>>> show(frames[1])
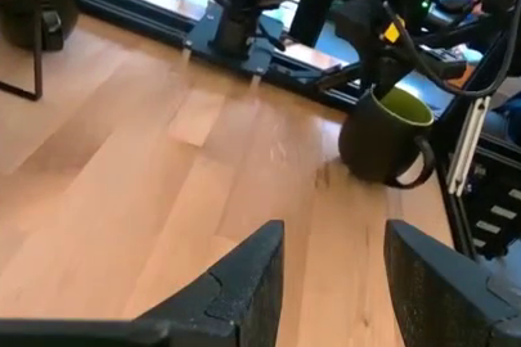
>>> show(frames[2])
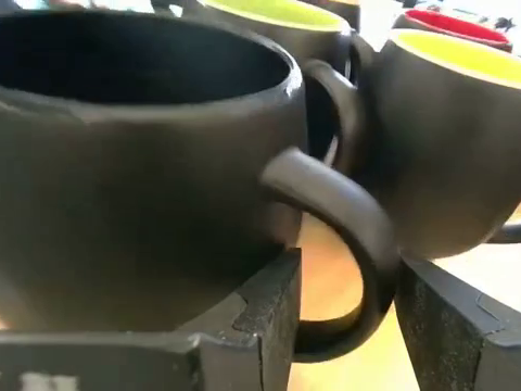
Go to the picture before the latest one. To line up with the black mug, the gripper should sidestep right.
